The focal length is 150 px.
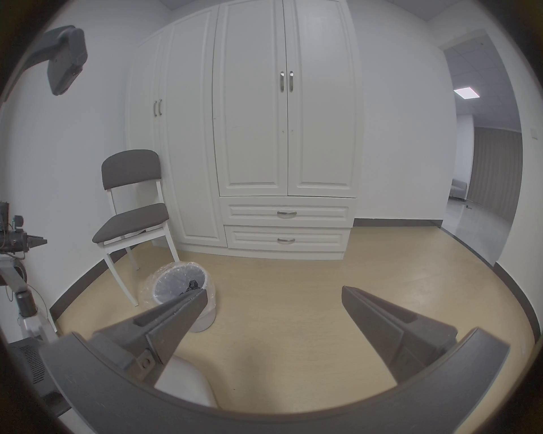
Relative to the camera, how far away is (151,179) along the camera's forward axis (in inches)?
29.95

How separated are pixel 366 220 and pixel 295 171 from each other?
1083 mm

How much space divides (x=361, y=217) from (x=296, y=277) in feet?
3.323

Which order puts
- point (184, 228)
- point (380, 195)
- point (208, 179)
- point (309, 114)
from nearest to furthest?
point (309, 114) < point (208, 179) < point (184, 228) < point (380, 195)

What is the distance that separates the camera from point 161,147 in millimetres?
755

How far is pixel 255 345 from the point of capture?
0.468 meters

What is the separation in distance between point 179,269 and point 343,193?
2.958 feet

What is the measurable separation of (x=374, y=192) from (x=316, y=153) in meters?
0.964

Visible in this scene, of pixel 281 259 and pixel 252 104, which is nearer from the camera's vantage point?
pixel 252 104

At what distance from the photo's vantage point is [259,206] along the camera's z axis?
0.834 m

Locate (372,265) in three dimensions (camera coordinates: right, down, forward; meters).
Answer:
(0.692, 0.332, 0.856)

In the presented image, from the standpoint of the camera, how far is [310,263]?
938mm

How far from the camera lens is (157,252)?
3.365ft

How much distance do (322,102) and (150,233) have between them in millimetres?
1043

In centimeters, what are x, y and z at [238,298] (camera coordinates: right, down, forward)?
(-17.0, 42.3, 69.6)

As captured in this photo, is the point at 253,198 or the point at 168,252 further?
the point at 168,252

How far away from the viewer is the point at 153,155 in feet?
2.403

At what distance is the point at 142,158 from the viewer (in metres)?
0.688

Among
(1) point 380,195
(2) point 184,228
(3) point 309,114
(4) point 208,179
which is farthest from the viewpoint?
(1) point 380,195

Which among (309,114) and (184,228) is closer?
(309,114)

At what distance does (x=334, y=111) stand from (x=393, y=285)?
1027 millimetres

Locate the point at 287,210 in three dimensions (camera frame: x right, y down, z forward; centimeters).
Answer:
(9.5, -3.8, 82.1)

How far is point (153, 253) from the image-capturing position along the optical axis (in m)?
1.009
